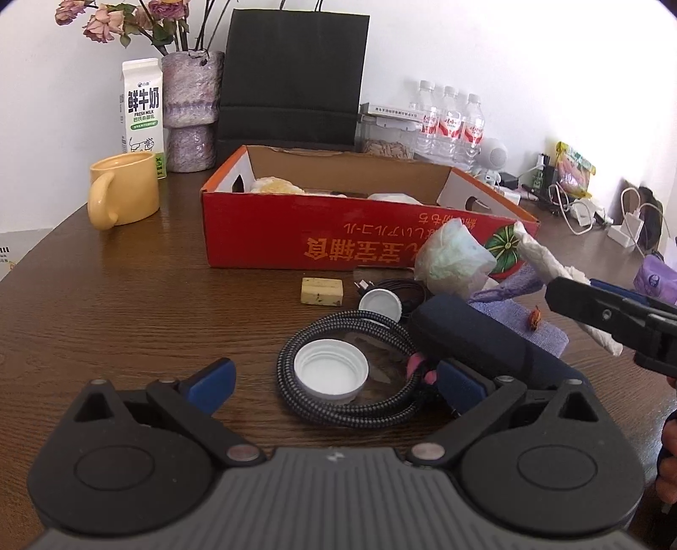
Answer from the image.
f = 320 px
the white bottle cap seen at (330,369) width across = 4 centimeters.
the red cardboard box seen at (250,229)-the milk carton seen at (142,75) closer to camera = The red cardboard box.
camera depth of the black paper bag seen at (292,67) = 46 centimeters.
